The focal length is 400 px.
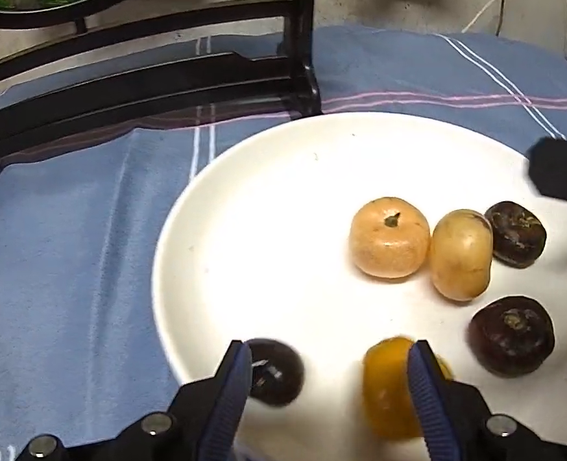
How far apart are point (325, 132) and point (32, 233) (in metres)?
0.22

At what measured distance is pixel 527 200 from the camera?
0.23 metres

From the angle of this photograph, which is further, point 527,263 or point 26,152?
point 26,152

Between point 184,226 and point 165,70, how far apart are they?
0.16 metres

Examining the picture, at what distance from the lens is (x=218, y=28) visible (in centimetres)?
86.4

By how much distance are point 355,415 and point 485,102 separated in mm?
312

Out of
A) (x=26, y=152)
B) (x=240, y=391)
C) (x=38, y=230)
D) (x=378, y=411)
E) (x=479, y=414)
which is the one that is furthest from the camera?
(x=26, y=152)

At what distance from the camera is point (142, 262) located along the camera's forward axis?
0.732 feet

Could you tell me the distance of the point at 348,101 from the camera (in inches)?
13.29

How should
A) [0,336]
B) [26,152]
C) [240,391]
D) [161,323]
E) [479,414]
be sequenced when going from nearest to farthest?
[479,414] < [240,391] < [161,323] < [0,336] < [26,152]

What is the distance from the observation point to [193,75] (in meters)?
0.30

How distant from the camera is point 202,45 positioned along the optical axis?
45.1cm

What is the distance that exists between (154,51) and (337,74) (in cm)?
24.4

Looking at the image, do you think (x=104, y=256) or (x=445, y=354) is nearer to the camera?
(x=445, y=354)

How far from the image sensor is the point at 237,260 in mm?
217

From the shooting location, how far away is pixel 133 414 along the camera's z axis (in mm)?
160

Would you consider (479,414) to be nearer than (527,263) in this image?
Yes

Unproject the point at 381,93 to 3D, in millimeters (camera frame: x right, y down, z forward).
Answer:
(87, -126, 344)

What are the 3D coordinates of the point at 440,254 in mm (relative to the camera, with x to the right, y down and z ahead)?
(74, 11, 178)

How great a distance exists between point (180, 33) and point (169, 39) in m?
0.03

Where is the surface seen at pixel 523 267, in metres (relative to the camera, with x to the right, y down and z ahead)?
(0.141, 0.021, 0.204)

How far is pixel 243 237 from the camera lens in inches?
8.97

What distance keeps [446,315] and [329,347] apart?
64mm
